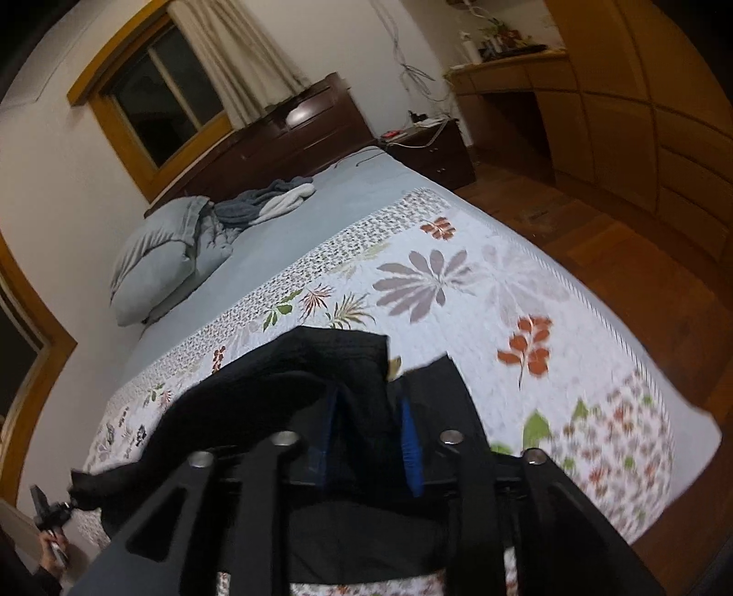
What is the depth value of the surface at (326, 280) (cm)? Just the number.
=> 61.7
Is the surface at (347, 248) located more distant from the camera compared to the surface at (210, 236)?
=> no
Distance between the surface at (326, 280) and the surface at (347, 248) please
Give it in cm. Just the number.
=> 11.2
